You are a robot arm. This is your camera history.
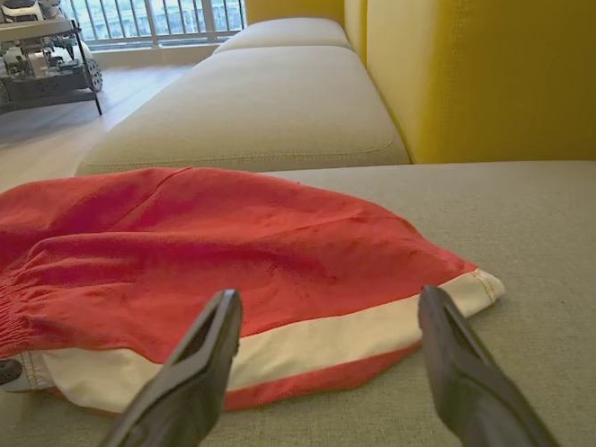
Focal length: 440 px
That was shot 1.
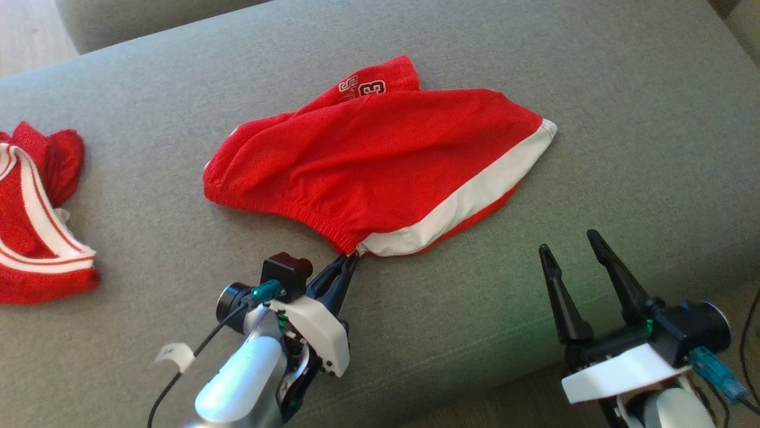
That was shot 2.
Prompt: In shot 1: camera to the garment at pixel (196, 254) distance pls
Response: Around 29.6 centimeters

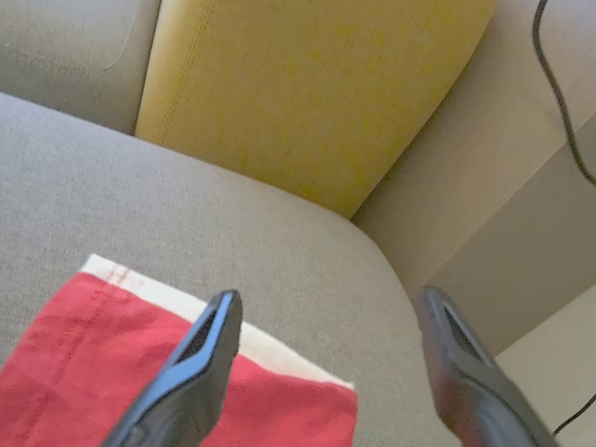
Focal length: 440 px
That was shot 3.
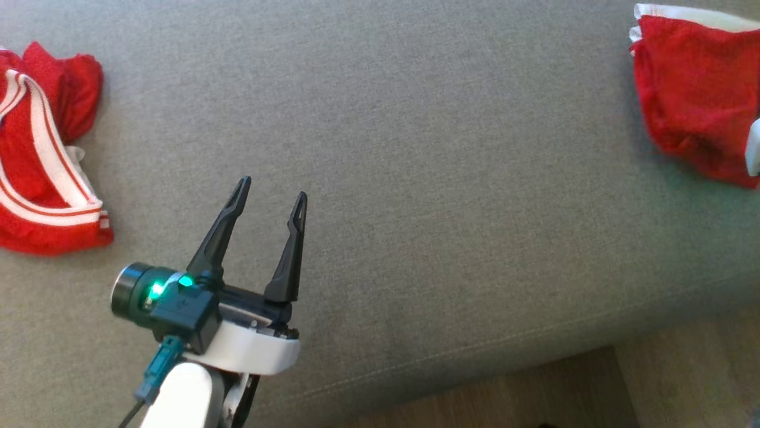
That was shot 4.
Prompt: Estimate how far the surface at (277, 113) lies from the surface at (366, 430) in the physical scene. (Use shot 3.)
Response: Around 35.0 centimeters

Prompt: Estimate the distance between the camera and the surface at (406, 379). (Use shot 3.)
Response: Around 36.1 centimeters

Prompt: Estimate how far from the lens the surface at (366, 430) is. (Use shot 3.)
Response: Around 29.6 centimeters

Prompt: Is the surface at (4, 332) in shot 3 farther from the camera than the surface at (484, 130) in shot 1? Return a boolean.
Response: False

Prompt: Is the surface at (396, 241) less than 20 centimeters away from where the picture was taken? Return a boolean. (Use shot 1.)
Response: False

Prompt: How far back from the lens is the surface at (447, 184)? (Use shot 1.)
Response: Around 45.7 centimeters

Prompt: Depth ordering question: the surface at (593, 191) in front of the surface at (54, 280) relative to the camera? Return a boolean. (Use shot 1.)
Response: False

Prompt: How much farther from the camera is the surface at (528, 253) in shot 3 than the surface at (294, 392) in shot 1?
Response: 26.3 centimeters

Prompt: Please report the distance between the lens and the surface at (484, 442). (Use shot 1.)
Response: Around 6.8 centimeters

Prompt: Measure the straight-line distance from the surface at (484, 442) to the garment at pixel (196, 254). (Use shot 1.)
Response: Around 24.9 centimeters

